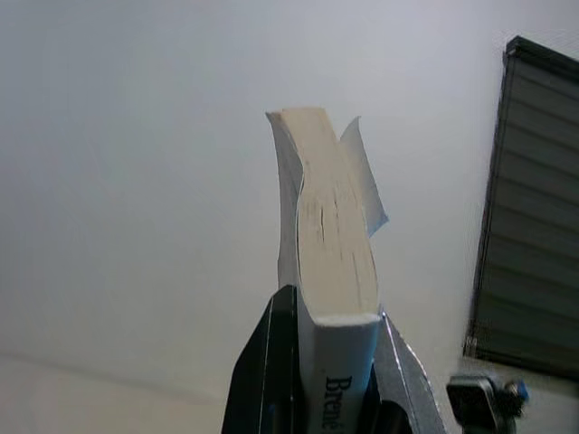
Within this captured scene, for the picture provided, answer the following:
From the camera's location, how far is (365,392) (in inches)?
2.78

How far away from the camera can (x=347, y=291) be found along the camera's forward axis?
6.8 centimetres

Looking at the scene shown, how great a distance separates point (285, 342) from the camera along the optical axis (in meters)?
0.074

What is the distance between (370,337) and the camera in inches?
2.54

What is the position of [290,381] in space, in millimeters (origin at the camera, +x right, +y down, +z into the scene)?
(0, 30, 65)

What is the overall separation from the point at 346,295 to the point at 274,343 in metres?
0.019

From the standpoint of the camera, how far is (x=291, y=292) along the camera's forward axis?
0.310 feet

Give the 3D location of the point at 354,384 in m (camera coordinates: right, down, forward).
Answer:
(0.011, 0.032, 0.068)

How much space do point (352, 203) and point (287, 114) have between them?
5.0 cm

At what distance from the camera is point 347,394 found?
0.226 ft

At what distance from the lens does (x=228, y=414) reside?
0.199 ft

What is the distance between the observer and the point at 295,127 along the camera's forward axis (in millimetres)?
119

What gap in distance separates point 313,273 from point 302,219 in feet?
0.056

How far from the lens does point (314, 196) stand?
0.093 meters

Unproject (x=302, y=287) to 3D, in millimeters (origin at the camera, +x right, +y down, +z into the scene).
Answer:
(2, 14, 70)
